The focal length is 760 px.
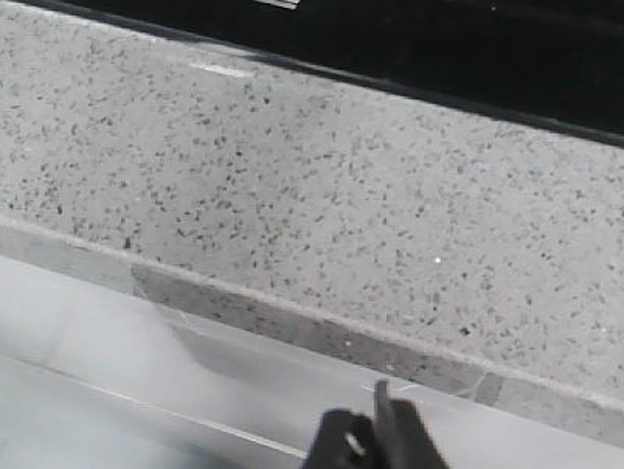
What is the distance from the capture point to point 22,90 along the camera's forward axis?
28.5cm

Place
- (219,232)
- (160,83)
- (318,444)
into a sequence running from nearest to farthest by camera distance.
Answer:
(318,444)
(219,232)
(160,83)

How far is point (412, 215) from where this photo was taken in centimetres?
24.5

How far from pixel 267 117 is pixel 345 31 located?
0.138 feet

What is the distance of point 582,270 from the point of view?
229 mm

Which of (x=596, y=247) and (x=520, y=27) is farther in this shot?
(x=520, y=27)

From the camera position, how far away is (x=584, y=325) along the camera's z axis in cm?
22.0

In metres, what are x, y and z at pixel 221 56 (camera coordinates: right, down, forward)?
(-0.033, -0.064, 0.283)

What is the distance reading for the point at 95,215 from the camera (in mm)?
257

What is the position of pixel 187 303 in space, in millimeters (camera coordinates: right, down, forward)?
(-41, 23, 253)

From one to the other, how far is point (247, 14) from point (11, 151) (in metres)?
0.096

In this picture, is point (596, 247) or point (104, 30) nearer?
point (596, 247)

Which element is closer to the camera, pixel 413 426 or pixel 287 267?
pixel 413 426

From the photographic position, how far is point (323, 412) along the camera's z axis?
1.016ft

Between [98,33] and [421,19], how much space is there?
0.393ft

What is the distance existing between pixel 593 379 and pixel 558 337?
0.050 ft

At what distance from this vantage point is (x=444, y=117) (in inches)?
10.26

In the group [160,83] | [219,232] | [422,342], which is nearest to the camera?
[422,342]

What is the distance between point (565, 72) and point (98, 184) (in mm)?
162

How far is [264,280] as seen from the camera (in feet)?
0.786

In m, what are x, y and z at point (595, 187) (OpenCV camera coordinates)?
(0.091, -0.015, 0.241)

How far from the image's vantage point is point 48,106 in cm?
28.0
